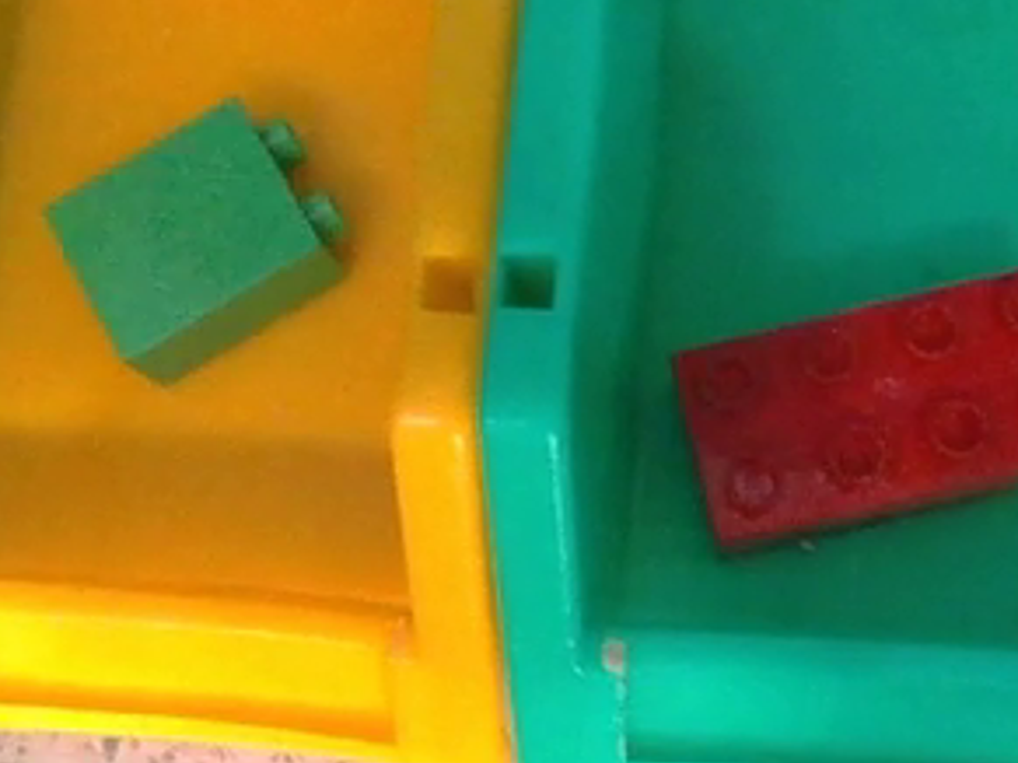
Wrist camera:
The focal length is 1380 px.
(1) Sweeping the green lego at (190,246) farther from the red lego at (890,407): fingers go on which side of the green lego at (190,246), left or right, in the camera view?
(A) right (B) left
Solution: A
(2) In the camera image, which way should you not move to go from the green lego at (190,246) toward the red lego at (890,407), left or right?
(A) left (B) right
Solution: A
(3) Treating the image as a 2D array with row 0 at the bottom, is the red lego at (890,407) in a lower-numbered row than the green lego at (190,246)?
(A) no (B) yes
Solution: B
